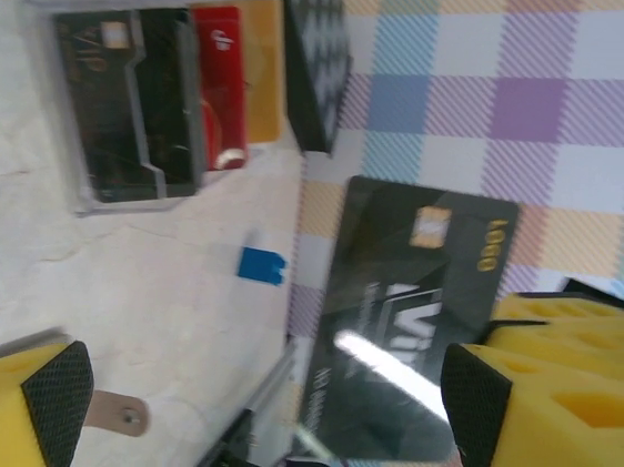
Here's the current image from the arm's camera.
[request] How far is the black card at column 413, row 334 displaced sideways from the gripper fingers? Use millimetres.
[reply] right by 42
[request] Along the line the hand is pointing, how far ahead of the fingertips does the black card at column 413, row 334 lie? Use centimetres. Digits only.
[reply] 2.6
